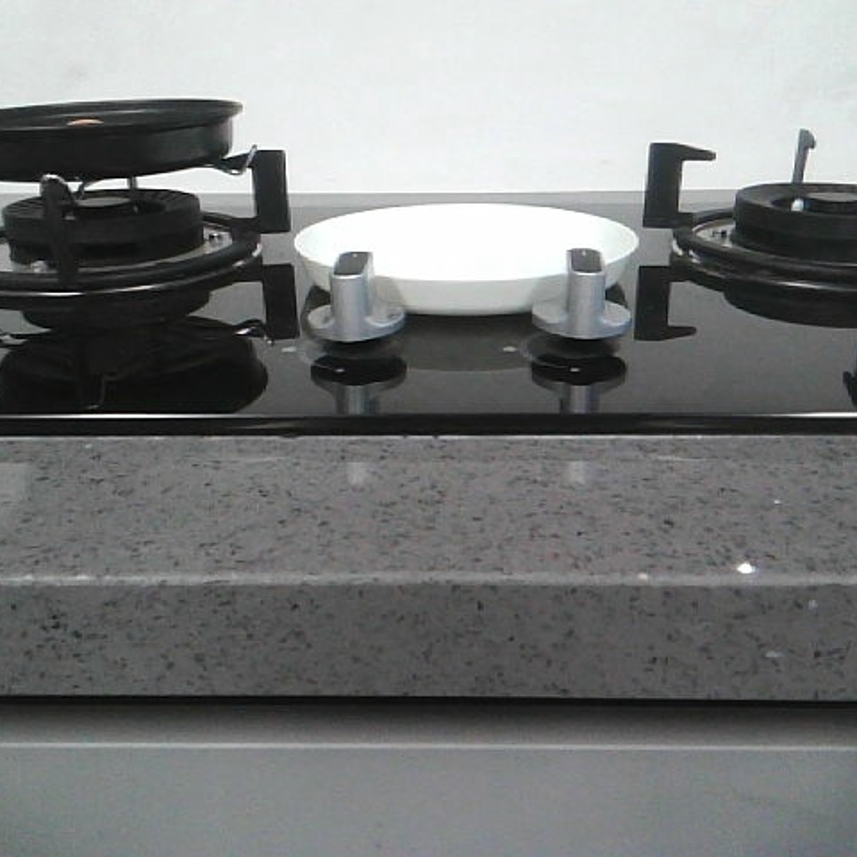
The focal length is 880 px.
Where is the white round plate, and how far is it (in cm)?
(418, 245), 55.4 cm
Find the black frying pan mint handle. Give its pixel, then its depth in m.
(54, 140), 0.427 m
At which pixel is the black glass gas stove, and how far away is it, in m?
(224, 311), 0.836 m
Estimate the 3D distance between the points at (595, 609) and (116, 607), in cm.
12.9
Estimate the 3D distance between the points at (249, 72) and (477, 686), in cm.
65.8
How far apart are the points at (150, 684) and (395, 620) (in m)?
0.07
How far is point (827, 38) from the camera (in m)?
0.74
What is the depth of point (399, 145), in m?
0.77
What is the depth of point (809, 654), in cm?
23.9
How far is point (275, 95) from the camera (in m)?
0.76
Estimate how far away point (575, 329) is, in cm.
35.0
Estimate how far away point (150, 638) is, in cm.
24.1
